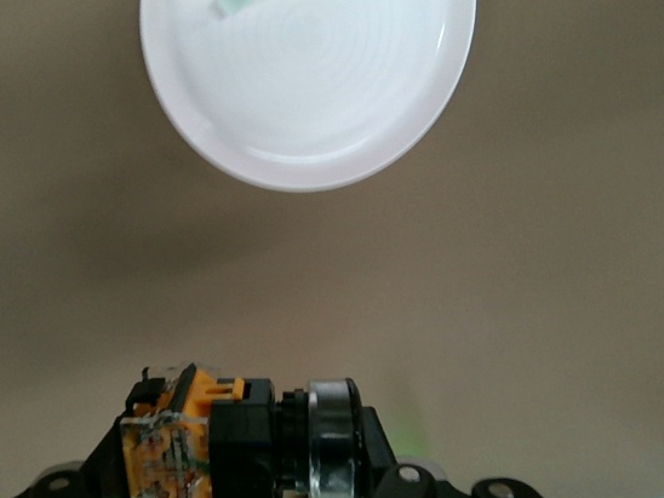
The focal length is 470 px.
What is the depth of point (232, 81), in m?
0.283
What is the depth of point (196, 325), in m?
0.392
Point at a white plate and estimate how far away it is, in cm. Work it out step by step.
Pixel: (304, 90)
Endpoints: (150, 76), (458, 76)
Span in the image = 458 - 150 = 308 px
True span ≈ 17.9 cm
Distance = focal length · true span / span in the image = 470 · 17.9 / 308 = 27.3 cm
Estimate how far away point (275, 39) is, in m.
0.271
